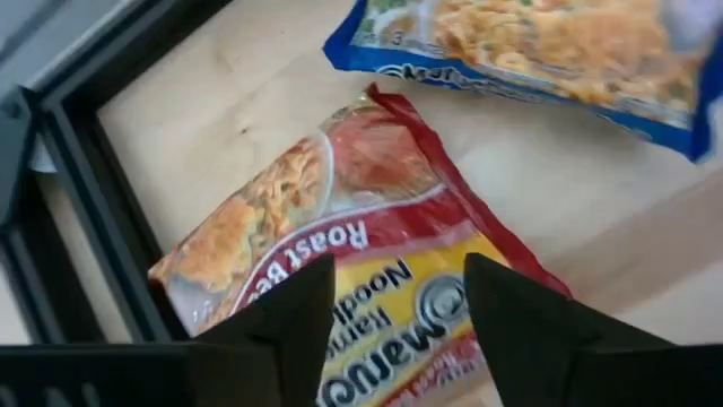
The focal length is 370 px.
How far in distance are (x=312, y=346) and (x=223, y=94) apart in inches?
7.41

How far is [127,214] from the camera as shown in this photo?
8.70 inches

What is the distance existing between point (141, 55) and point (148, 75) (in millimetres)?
12

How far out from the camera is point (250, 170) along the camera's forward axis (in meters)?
0.212

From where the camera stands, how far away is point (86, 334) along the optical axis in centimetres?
21.6

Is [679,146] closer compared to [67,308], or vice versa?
[679,146]

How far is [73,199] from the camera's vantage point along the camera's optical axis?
0.222 meters

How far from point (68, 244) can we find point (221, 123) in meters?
0.128

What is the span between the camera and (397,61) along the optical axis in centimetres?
16.7

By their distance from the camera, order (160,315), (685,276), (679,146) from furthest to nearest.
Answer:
1. (160,315)
2. (685,276)
3. (679,146)

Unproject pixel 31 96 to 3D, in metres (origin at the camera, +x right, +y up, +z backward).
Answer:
(-0.222, 0.073, -0.241)

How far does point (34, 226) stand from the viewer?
0.760ft

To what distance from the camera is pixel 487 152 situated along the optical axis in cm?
18.1

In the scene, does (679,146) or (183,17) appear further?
(183,17)

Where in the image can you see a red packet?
(340, 249)

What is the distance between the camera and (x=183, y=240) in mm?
201

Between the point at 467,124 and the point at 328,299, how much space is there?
12.8 centimetres

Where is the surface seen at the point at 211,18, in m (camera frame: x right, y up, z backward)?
(-0.096, 0.119, -0.229)
